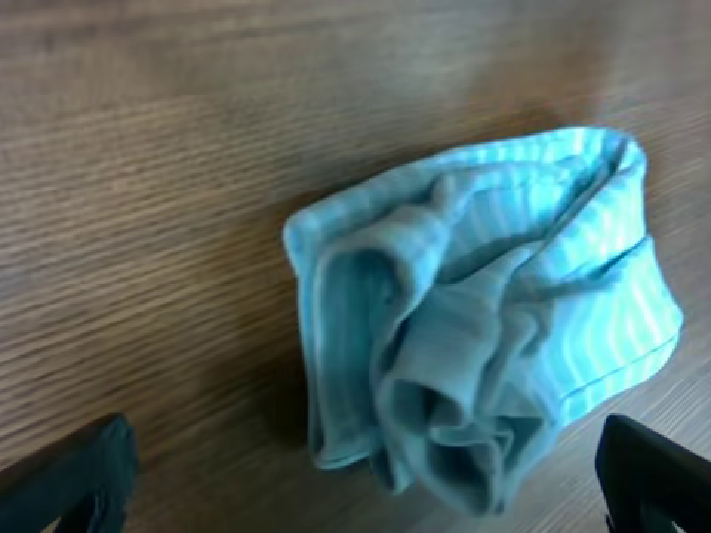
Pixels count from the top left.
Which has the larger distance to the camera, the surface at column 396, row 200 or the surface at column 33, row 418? The surface at column 396, row 200
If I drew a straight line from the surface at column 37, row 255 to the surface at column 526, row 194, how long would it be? 15.1 cm
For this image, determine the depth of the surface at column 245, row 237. 14.0 cm
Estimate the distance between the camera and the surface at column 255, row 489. 15.0 cm
